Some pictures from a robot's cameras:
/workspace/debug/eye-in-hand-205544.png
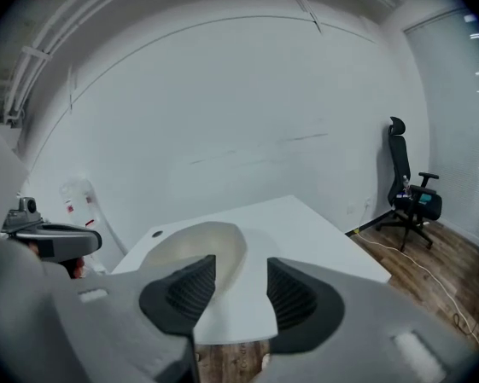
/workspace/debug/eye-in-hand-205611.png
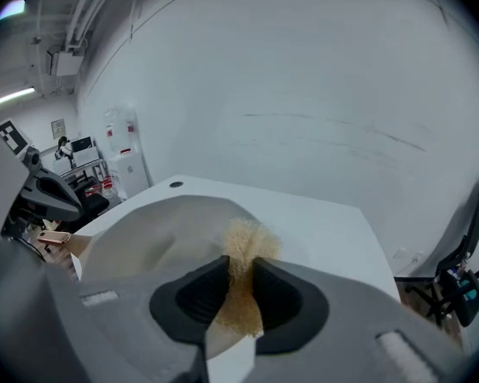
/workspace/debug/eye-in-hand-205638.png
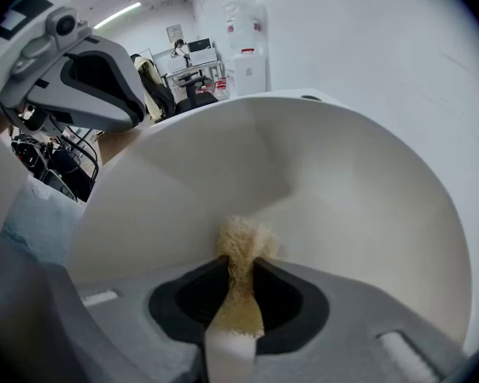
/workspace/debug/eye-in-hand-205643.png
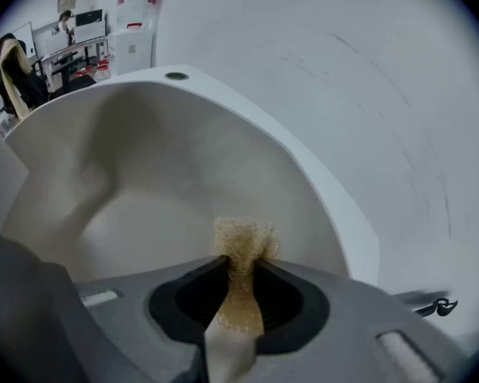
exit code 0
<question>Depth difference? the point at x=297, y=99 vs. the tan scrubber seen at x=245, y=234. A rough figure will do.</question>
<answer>21 cm</answer>
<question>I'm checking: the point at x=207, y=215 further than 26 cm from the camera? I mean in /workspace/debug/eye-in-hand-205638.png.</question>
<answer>Nope</answer>
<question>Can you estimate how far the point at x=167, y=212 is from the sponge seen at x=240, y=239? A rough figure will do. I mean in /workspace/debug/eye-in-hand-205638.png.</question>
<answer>8 cm</answer>
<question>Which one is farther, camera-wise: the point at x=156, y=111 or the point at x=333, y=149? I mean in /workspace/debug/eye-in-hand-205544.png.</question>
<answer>The point at x=333, y=149</answer>
